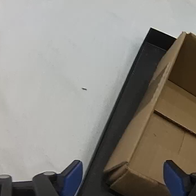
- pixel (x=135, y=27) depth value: 37.7 cm
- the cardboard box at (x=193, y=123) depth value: 27.0 cm
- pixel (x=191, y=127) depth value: 26.6 cm
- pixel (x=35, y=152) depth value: 22.9 cm
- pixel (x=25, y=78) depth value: 28.3 cm
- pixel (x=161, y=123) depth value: 26.4 cm
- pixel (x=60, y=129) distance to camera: 24.9 cm
